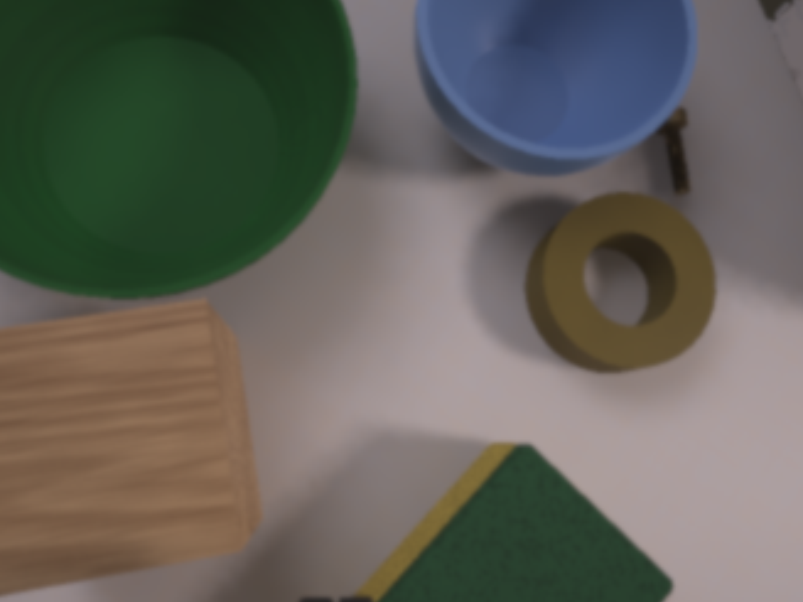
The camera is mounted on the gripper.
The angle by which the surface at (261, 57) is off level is 54 deg.
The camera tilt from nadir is 14 deg.
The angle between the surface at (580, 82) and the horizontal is 39 deg.
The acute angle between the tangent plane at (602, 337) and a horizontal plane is 0 deg.
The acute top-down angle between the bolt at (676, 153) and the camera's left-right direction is 83 deg.
